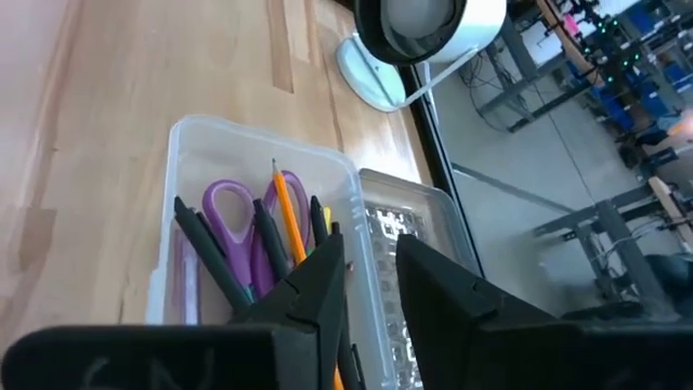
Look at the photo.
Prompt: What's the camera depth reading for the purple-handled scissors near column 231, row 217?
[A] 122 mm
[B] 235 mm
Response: [B]

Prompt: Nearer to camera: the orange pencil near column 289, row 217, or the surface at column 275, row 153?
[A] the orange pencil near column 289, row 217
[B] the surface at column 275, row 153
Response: [A]

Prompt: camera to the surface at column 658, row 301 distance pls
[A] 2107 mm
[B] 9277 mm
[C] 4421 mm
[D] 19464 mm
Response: [A]

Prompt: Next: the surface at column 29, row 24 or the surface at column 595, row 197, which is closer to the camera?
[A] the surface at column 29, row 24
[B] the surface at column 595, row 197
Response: [A]

